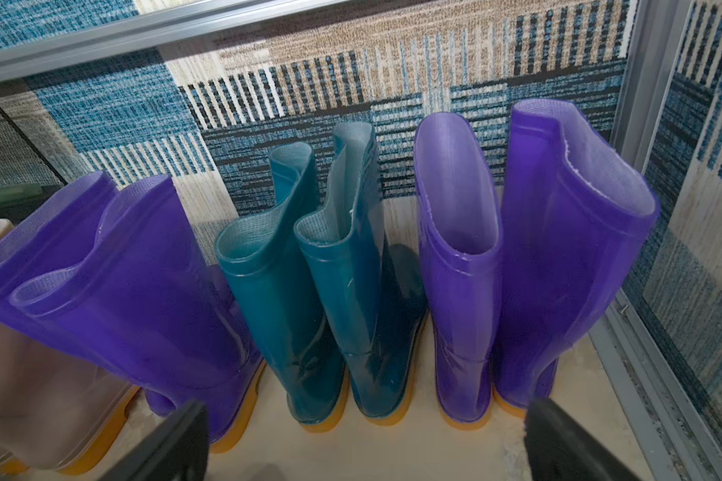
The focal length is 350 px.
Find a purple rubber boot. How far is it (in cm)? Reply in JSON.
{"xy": [461, 233], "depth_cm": 20.9}
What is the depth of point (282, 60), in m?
0.436
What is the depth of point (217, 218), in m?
0.599
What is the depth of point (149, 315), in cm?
29.5
